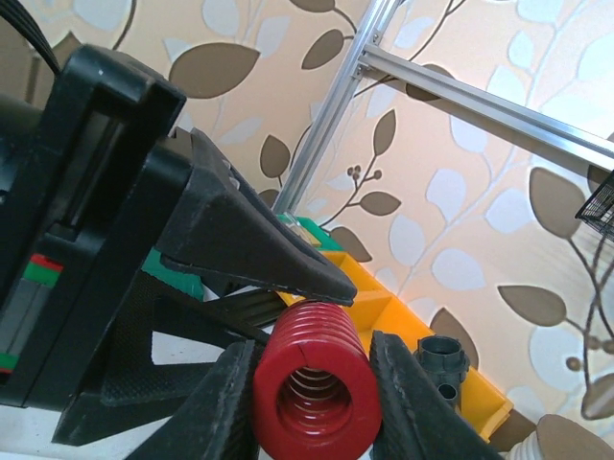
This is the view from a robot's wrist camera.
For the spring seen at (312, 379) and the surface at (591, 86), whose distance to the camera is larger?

the surface at (591, 86)

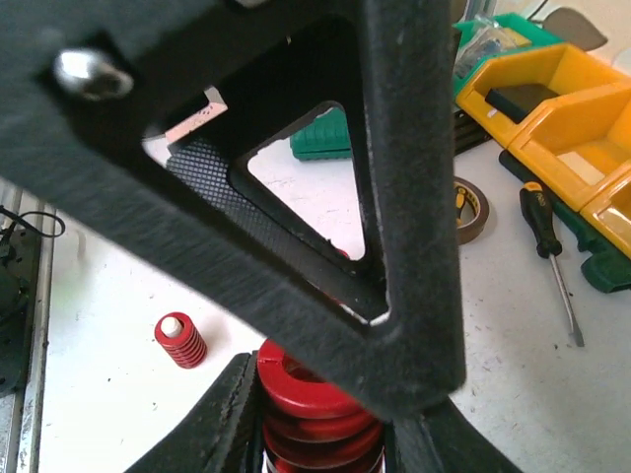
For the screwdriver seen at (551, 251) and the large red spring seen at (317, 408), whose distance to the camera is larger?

the screwdriver

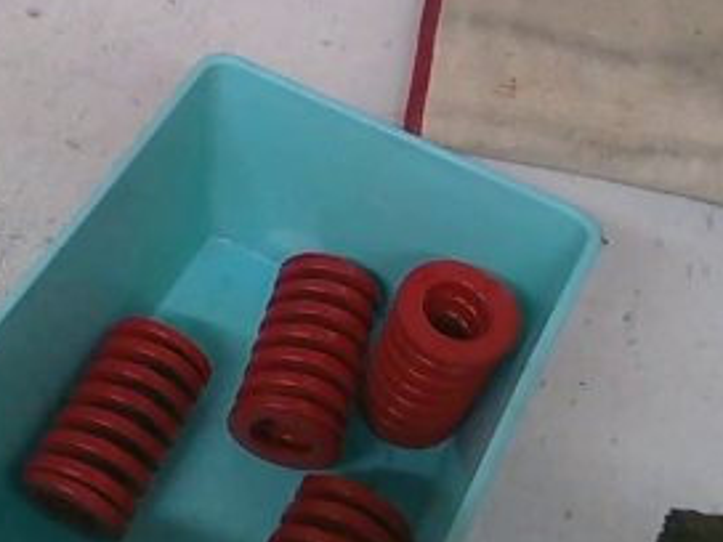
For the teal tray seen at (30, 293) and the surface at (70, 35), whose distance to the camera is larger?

the surface at (70, 35)

